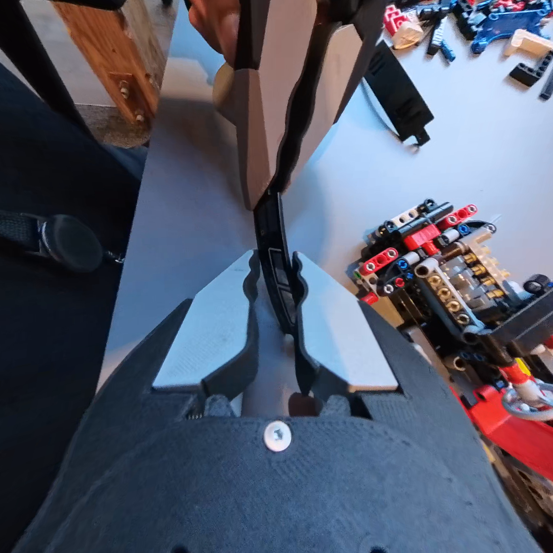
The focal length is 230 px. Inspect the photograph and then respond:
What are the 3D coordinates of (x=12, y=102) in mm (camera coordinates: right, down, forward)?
(-143, -94, 126)

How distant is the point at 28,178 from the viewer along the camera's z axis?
0.402ft

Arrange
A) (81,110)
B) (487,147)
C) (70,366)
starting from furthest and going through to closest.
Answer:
(81,110)
(487,147)
(70,366)

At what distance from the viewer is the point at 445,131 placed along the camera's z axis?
19.5 cm

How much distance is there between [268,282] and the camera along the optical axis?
5.55 inches

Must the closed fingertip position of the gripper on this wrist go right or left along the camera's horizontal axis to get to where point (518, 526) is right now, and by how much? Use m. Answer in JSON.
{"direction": "right", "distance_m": 0.044}

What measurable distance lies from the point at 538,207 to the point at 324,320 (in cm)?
22.3

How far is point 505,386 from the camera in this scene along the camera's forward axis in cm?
12.3

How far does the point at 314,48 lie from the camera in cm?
11.5

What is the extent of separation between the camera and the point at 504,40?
22.1 centimetres

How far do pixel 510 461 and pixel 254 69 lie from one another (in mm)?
238

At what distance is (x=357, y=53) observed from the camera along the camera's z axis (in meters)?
0.125

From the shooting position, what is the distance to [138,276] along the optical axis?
6.17 inches

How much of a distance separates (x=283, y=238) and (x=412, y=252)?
0.258 ft

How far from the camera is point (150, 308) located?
152 millimetres

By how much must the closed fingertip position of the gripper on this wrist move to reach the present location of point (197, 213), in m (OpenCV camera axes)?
(-0.057, -0.032, 0.016)

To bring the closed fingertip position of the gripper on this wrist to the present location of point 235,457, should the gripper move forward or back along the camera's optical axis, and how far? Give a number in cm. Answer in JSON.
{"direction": "back", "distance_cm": 10.6}

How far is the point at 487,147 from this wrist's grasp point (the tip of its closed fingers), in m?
0.203

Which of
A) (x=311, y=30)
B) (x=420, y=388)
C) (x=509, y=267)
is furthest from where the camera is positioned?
(x=509, y=267)

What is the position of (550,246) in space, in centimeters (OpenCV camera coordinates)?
(20.6, -2.3, 17.4)

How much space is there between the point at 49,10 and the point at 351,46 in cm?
188.9

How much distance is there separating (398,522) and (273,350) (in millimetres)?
113

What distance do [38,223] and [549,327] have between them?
25.0cm

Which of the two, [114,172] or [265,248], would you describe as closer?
[265,248]

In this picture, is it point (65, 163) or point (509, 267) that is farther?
point (509, 267)

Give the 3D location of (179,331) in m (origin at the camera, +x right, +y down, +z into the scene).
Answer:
(-0.033, 0.019, 0.080)
